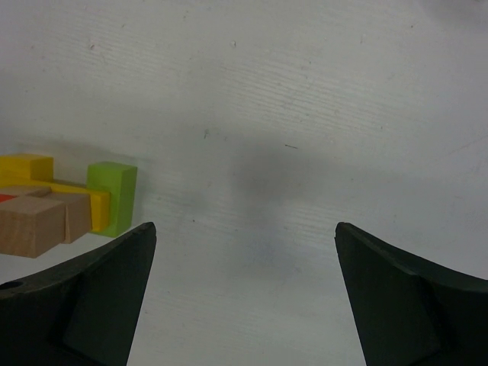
Tell the distance of the fingers tips to the green block at 113,194. A rough figure will do. Answer: 11 centimetres
